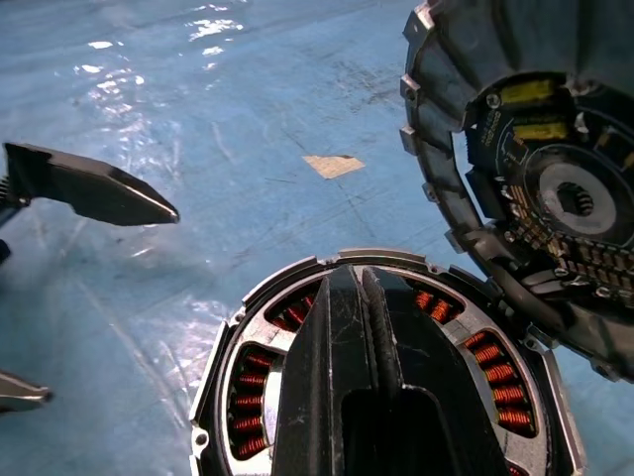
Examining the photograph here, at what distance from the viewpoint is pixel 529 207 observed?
8.8 centimetres

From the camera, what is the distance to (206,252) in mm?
182

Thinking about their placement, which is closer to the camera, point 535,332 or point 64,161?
point 535,332

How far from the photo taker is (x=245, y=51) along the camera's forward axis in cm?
35.5

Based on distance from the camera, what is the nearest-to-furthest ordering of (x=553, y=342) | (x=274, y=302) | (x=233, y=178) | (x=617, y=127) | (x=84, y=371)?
(x=617, y=127)
(x=553, y=342)
(x=274, y=302)
(x=84, y=371)
(x=233, y=178)

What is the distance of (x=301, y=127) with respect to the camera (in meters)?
0.25

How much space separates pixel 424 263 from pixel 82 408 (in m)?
0.13

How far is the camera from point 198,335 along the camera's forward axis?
15.2 cm

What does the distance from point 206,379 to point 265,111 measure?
0.682 ft

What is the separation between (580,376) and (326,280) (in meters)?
0.10

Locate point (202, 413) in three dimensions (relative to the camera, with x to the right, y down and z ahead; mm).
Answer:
(-29, 46, 104)

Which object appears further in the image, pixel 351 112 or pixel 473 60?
pixel 351 112

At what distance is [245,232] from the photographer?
18.8 centimetres

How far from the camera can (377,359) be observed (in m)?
0.07

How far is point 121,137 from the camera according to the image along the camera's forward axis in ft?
0.87

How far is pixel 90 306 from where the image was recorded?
0.17 meters

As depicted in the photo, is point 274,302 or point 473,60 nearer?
point 473,60

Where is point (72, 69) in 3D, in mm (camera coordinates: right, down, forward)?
(-225, -161, 364)

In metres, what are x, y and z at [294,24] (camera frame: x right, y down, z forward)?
(-0.017, -0.218, 0.391)

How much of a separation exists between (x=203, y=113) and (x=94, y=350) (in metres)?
0.18

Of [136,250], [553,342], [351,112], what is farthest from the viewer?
[351,112]

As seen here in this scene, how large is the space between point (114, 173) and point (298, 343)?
13.0cm
